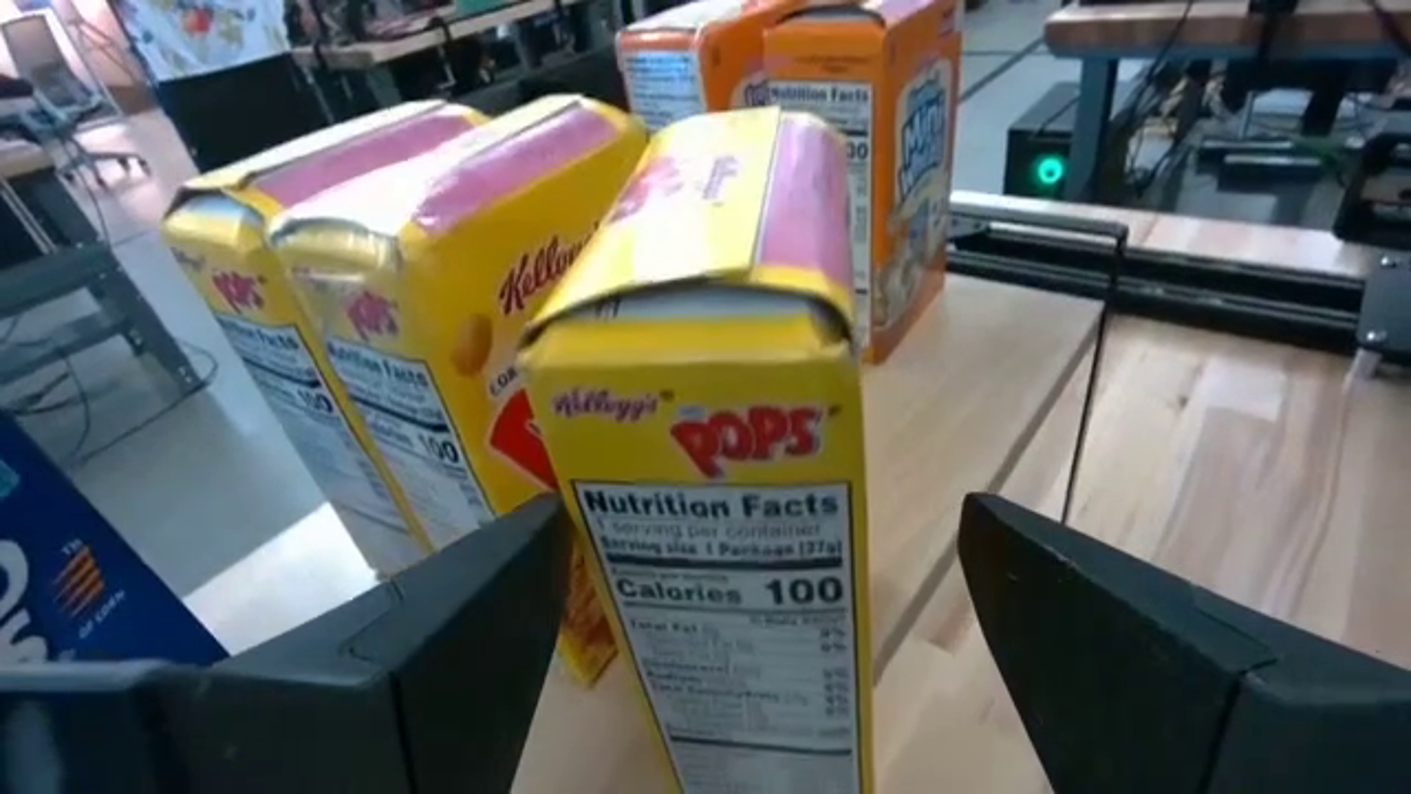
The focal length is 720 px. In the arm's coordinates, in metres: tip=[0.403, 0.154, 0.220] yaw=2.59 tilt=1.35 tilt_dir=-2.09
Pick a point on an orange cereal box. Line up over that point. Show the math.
Orange cereal box: at (693, 47)
Going straight down, the gripper lands at: (776, 527)
Offset right in the picture ≈ -0.009 m
Offset up in the picture ≈ 0.186 m
Picture right, in the arm's axes = (cos(yaw), sin(yaw)) = (cos(2.59), sin(2.59)) = (-0.852, 0.524)
Picture up, in the arm's axes = (-sin(yaw), cos(yaw)) = (-0.524, -0.852)
Move = offset right × picture right + offset up × picture up = -0.009 × (-0.852, 0.524) + 0.186 × (-0.524, -0.852) = (-0.090, -0.163) m
New position = tip + move = (0.403, 0.154) + (-0.090, -0.163) = (0.313, -0.009) m
Distance to move = √((-0.090)² + (-0.163)²) = 0.186 m
Lined up before moving (within 0.02 m)? 0.186 ≥ 0.02, so no
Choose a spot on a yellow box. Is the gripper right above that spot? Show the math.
Yellow box: at (428, 250)
Going straight down, the gripper lands at: (776, 527)
Offset right in the picture ≈ -0.052 m
Offset up in the picture ≈ 0.034 m
Picture right, in the arm's axes = (cos(yaw), sin(yaw)) = (cos(2.59), sin(2.59)) = (-0.852, 0.524)
Picture up, in the arm's axes = (-sin(yaw), cos(yaw)) = (-0.524, -0.852)
Move = offset right × picture right + offset up × picture up = -0.052 × (-0.852, 0.524) + 0.034 × (-0.524, -0.852) = (0.026, -0.056) m
New position = tip + move = (0.403, 0.154) + (0.026, -0.056) = (0.429, 0.098) m
Distance to move = √(0.026² + (-0.056)²) = 0.062 m
Lined up (within 0.02 m)? 0.062 ≥ 0.02, so no
